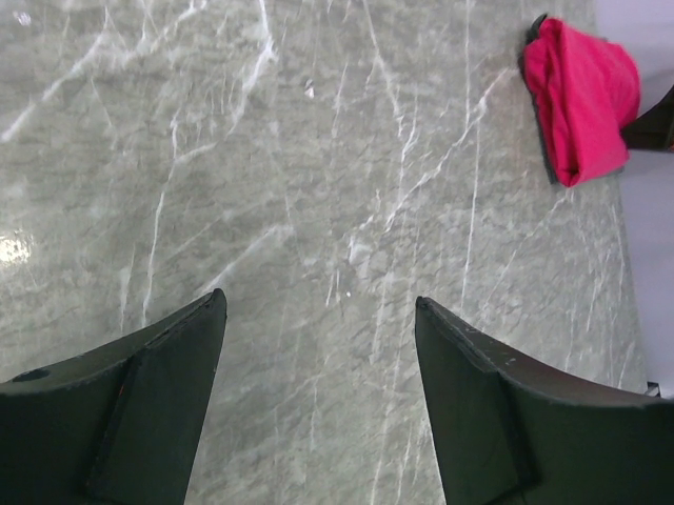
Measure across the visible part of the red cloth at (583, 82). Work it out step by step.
Real size: about 20.1 cm
Edges: (567, 25), (610, 172)
Size in the image = sqrt((610 - 567)^2 + (172 - 25)^2) = 153 px
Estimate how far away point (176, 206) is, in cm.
25.1
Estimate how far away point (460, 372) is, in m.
0.095
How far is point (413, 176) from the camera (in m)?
0.378
